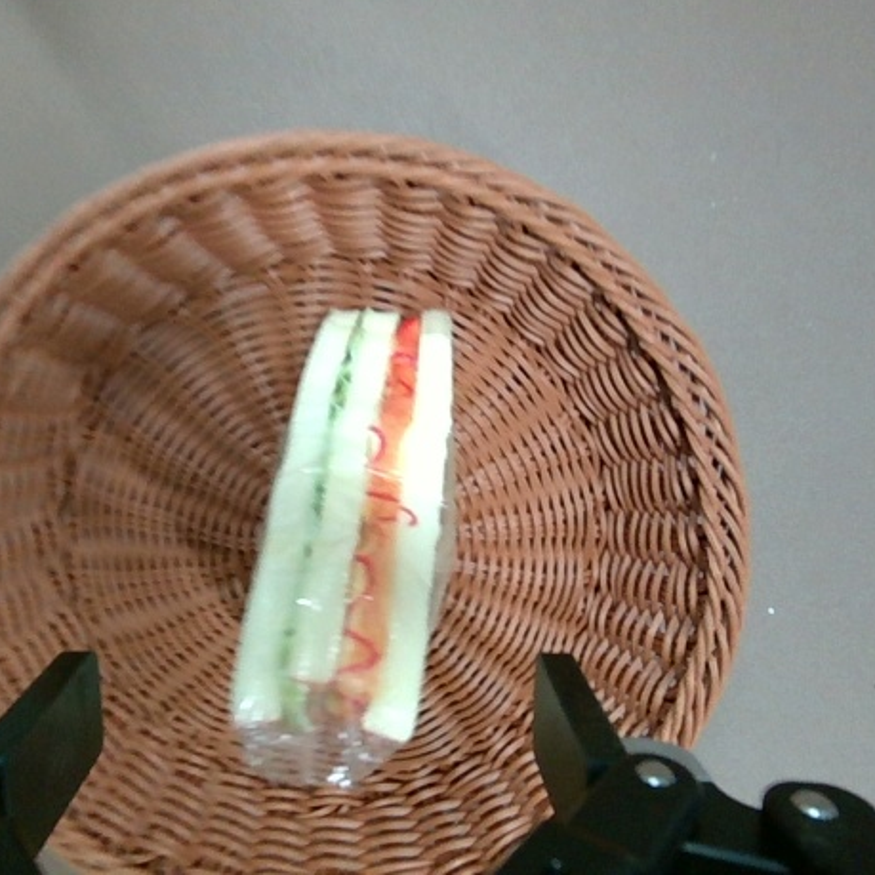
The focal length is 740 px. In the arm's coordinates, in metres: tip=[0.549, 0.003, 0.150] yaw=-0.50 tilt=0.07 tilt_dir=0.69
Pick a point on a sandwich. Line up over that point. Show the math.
Sandwich: pixel (357, 532)
Going straight down, the gripper lands at: (328, 620)
Error right in the picture ~ 0.007 m
Error up in the picture ~ 0.018 m
Picture right, in the arm's axes = (cos(yaw), sin(yaw)) = (cos(-0.50), sin(-0.50)) = (0.878, -0.479)
Picture up, in the arm's axes = (-sin(yaw), cos(yaw)) = (0.479, 0.878)
Move = error right * picture right + error up * picture up = 0.007 * (0.878, -0.479) + 0.018 * (0.479, 0.878) = (0.015, 0.012) m
Target = tip + move = (0.549, 0.003) + (0.015, 0.012) = (0.564, 0.015) m
Length of the move = sqrt(0.015**2 + 0.012**2) = 0.019 m
Lined up before the move (within 0.02 m)? 0.019 < 0.02, so yes
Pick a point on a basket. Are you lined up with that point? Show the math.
Basket: pixel (69, 399)
Going straight down, the gripper lands at: (328, 620)
Error right in the picture ~ -0.103 m
Error up in the picture ~ 0.051 m
Picture right, in the arm's axes = (cos(yaw), sin(yaw)) = (cos(-0.50), sin(-0.50)) = (0.878, -0.479)
Picture up, in the arm's axes = (-sin(yaw), cos(yaw)) = (0.479, 0.878)
Move = error right * picture right + error up * picture up = -0.103 * (0.878, -0.479) + 0.051 * (0.479, 0.878) = (-0.066, 0.094) m
Target = tip + move = (0.549, 0.003) + (-0.066, 0.094) = (0.483, 0.097) m
Length of the move = sqrt((-0.066)**2 + 0.094**2) = 0.115 m
Lined up (within 0.02 m)? 0.115 >= 0.02, so no
